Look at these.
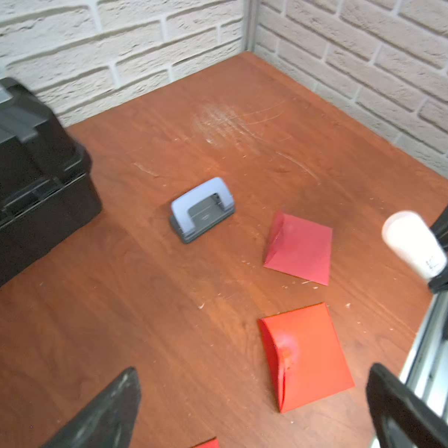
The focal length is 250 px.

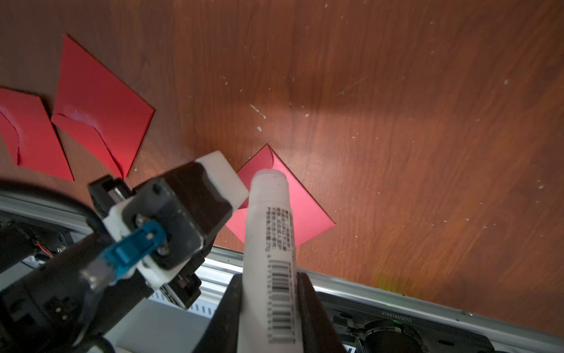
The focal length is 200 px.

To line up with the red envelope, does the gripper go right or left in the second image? left
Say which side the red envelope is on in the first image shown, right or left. right
